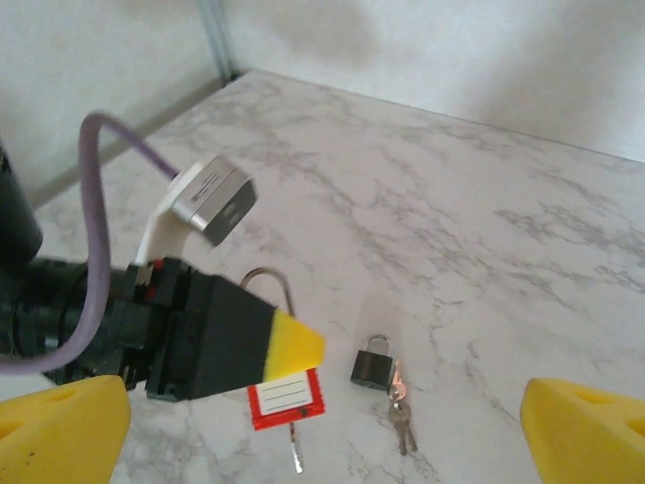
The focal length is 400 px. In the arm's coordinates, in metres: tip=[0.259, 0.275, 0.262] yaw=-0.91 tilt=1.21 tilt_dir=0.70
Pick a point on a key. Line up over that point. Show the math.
Key: at (295, 456)
Going straight down, the gripper lands: below the picture
Error right in the picture ~ -0.050 m
Error up in the picture ~ 0.059 m
Picture right, in the arm's axes = (cos(yaw), sin(yaw)) = (cos(-0.91), sin(-0.91)) = (0.614, -0.790)
Picture up, in the arm's axes = (-sin(yaw), cos(yaw)) = (0.790, 0.614)
Move = error right * picture right + error up * picture up = -0.050 * (0.614, -0.790) + 0.059 * (0.790, 0.614) = (0.016, 0.076) m
New position = tip + move = (0.259, 0.275) + (0.016, 0.076) = (0.275, 0.351) m
Distance to move = sqrt(0.016**2 + 0.076**2) = 0.078 m
Lined up before the move (within 0.02 m)? 0.078 >= 0.02, so no
